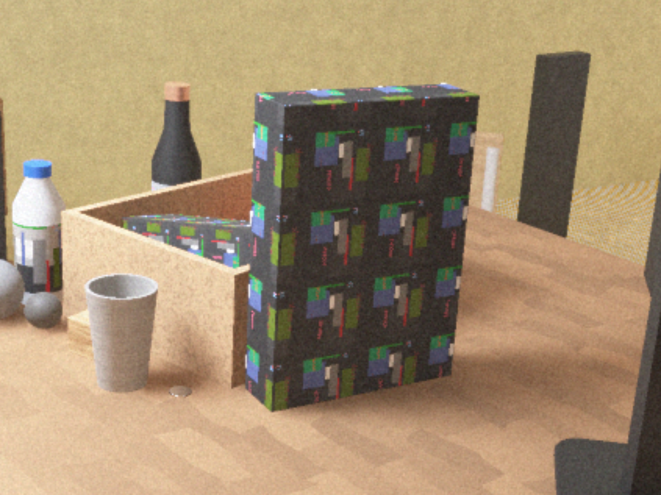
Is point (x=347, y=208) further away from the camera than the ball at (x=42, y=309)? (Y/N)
N.

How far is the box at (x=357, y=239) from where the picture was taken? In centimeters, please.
The depth is 110.1 centimetres.

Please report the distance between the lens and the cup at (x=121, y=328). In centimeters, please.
It's 110.8 centimetres away.

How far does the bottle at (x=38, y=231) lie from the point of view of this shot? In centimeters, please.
130.6 centimetres, roughly.

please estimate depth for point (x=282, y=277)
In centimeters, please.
That's 107.2 centimetres.

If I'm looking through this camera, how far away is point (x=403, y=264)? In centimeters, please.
Depth: 113.9 centimetres.

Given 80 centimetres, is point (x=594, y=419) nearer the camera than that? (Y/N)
N.

